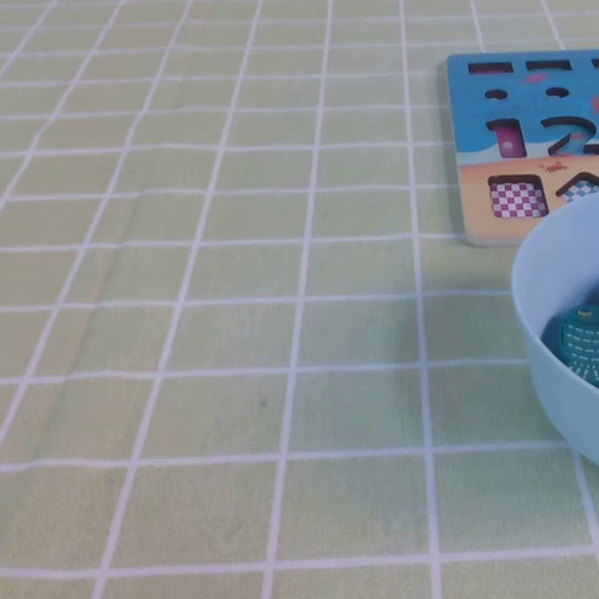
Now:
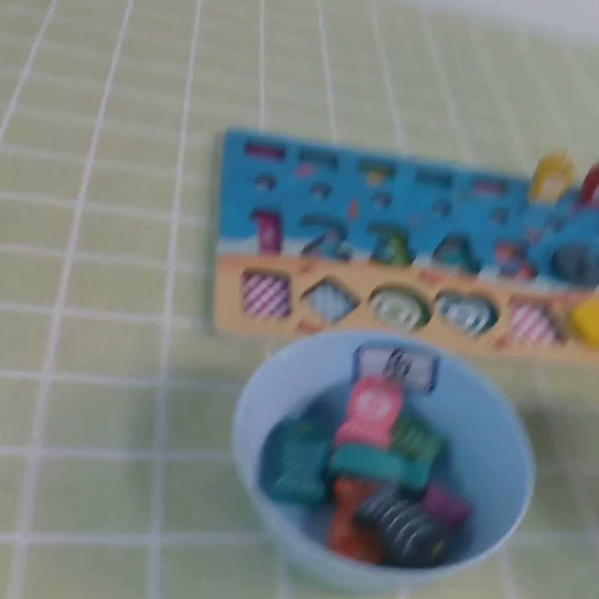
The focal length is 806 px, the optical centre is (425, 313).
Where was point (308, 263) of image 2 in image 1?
[558, 161]
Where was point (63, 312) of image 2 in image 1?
[311, 241]
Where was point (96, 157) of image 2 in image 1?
[323, 103]
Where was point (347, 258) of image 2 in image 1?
out of view
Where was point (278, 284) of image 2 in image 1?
[529, 187]
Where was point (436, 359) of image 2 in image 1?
out of view
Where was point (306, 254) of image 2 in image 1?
[553, 154]
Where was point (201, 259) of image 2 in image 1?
[440, 176]
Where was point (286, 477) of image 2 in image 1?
[575, 366]
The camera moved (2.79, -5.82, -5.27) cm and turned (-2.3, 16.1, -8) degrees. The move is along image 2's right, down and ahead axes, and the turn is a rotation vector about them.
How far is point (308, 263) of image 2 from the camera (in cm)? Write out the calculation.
In image 1: (558, 161)
Lens distortion: small
With the camera's turn undone = (558, 161) rotated by (2.3, -16.1, 8) degrees = (353, 133)
Shift in y = 133 - 263 = -130 px
Pixels from centre = 133 - 313 = -180 px
Depth = (focal length * move down - pixels from centre * move ahead) / shift = (806 * (-5.82) - (-180) * (-5.27)) / (-130) = (-4690.92 - 948.6) / (-130) = -5639.52 / (-130) = 43.4 cm
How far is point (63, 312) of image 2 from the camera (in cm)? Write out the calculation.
In image 1: (311, 241)
Lens distortion: small
With the camera's turn undone = (311, 241) rotated by (2.3, -16.1, 8) degrees = (78, 167)
Shift in y = 167 - 312 = -145 px
Pixels from centre = 167 - 313 = -146 px
Depth = (focal length * move down - pixels from centre * move ahead) / shift = (806 * (-5.82) - (-146) * (-5.27)) / (-145) = (-4690.92 - 769.42) / (-145) = -5460.34 / (-145) = 37.7 cm
